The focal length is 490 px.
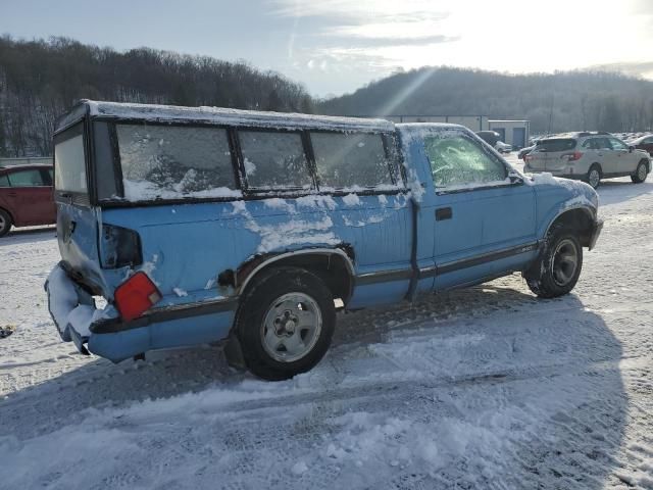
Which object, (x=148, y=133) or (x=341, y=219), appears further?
(x=341, y=219)

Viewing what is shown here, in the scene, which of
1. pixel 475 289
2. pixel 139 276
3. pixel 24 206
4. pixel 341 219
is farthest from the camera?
pixel 24 206

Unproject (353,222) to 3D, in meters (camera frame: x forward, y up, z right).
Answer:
(3.69, 0.17, 0.20)

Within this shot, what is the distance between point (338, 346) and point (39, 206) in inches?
381

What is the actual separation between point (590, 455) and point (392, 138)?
2663 millimetres

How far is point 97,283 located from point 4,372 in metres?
1.45

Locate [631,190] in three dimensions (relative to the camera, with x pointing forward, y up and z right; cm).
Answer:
(1448, 162, 904)

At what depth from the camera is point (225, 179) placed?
127 inches

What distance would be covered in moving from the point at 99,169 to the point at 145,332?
3.30ft

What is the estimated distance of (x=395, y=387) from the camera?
339cm

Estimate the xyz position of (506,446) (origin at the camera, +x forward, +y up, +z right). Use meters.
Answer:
(2.68, -1.11, 0.99)

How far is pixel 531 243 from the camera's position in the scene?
4.91m

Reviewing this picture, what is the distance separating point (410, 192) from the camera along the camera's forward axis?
4.06m

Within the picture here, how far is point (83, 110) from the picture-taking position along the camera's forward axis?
2941 millimetres

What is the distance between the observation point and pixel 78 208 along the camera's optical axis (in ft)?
10.8

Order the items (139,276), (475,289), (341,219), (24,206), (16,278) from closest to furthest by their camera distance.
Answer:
(139,276) → (341,219) → (475,289) → (16,278) → (24,206)

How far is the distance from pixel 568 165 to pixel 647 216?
5345 millimetres

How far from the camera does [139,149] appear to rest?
2.97 metres

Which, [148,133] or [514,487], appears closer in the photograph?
[514,487]

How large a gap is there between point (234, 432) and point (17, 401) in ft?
5.35

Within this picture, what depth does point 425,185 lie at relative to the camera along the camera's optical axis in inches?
162

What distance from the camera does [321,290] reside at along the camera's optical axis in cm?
355

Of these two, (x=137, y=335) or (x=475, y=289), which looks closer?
(x=137, y=335)
